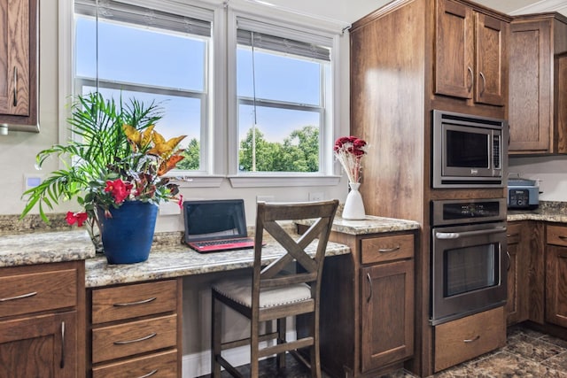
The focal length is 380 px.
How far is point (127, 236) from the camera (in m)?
1.666
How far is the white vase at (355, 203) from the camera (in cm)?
247.1
